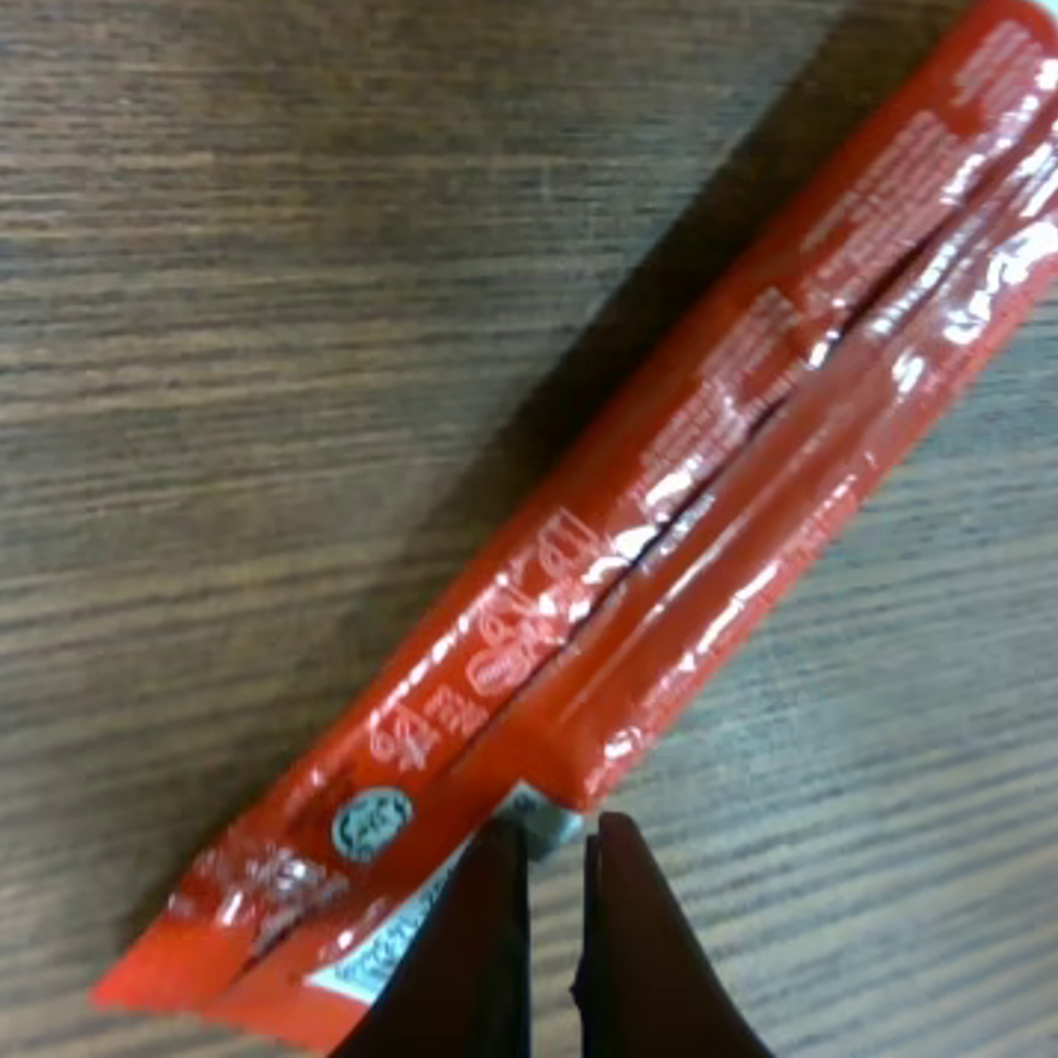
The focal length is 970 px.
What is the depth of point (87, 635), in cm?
8.1
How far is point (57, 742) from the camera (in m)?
0.084
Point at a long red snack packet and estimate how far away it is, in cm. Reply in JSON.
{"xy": [813, 366], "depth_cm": 8.7}
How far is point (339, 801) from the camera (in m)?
0.091
